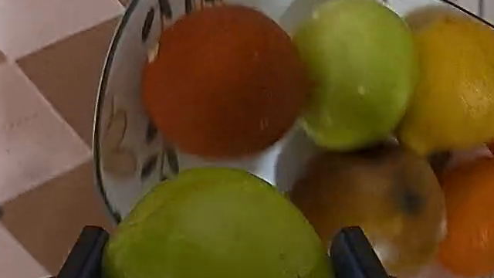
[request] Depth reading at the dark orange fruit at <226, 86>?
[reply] About 13.9 centimetres
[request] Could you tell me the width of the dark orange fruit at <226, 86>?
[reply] About 5.1 centimetres
